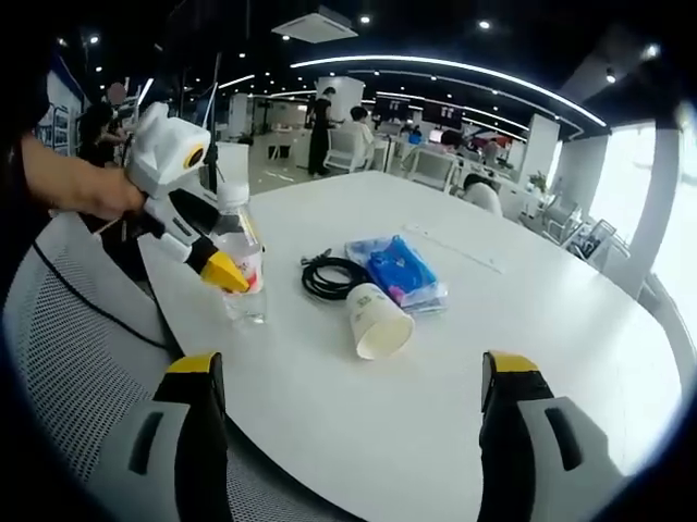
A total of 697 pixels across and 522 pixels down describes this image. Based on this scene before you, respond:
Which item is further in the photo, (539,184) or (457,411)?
(539,184)

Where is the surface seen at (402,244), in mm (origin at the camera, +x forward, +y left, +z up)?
(401, -90, 23)

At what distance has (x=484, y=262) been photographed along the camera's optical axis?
1.692 feet

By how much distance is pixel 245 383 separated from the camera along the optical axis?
210 millimetres

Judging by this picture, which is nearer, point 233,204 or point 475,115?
point 233,204

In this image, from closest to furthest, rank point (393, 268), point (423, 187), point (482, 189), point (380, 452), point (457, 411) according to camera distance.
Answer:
point (380, 452) < point (457, 411) < point (393, 268) < point (423, 187) < point (482, 189)

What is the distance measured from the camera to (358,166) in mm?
2985

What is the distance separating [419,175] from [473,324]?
2.31m

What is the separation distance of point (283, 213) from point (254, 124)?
572.7 cm

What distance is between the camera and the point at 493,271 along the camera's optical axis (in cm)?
48.5

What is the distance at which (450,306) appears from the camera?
1.211 feet

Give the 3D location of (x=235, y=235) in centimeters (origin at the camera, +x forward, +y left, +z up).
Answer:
(19.9, 11.0, 2.1)

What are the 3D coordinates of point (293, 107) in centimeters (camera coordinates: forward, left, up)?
(479.0, 147.0, 378.7)

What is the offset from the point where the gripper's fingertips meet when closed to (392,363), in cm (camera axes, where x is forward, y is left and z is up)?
(13.7, -4.0, -7.9)

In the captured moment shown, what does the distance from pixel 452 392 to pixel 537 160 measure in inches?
221.91

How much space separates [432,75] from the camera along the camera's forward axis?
3707 millimetres

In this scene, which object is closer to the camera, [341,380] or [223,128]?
[341,380]

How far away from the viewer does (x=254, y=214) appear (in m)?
0.56

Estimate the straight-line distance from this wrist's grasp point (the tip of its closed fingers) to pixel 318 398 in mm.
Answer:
139

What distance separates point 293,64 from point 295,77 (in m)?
0.81

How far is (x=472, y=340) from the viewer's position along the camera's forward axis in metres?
0.30

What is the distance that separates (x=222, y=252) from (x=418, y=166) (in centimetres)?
248.6

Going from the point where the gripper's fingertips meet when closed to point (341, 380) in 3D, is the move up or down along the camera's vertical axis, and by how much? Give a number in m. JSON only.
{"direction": "down", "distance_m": 0.086}

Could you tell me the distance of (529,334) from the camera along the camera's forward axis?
31.5 centimetres

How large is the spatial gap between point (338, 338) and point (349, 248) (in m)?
0.21

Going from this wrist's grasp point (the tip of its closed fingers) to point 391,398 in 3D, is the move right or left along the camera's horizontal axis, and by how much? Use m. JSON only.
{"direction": "right", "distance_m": 0.034}

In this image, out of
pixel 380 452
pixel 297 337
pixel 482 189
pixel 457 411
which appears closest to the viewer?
pixel 380 452
